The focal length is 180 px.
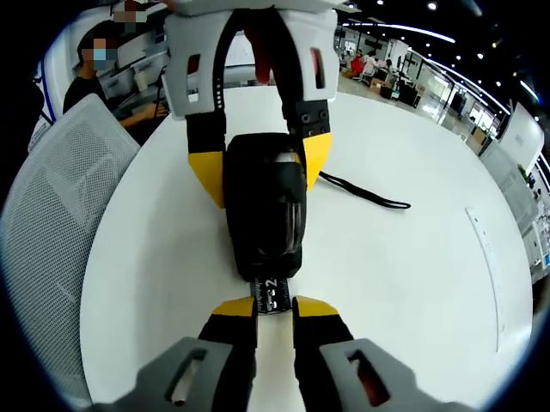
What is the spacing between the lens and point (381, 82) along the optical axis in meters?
2.84

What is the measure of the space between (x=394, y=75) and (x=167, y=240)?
5.00 metres

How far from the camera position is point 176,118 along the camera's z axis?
3.17 inches

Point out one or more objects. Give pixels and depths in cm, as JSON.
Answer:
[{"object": "blade", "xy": [272, 296], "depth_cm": 11.5}]

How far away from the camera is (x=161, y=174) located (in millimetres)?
201

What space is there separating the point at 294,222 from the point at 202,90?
8.8 cm

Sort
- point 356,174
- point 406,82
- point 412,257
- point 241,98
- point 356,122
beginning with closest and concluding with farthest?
point 412,257 → point 356,174 → point 356,122 → point 241,98 → point 406,82

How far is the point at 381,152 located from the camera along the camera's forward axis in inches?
10.06

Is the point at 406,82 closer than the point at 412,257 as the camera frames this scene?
No

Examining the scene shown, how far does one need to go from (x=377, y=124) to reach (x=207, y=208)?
37.7 cm

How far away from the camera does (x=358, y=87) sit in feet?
9.98

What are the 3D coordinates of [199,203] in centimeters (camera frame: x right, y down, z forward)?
(-8.2, -0.8, 17.6)

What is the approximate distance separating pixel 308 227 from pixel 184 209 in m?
0.13

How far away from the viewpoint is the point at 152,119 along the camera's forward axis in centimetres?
65.5

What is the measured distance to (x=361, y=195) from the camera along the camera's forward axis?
0.19 meters

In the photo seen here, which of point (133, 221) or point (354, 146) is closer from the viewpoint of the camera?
point (133, 221)

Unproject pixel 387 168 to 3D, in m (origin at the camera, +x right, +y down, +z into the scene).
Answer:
(0.162, -0.064, 0.231)

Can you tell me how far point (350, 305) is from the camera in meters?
0.12
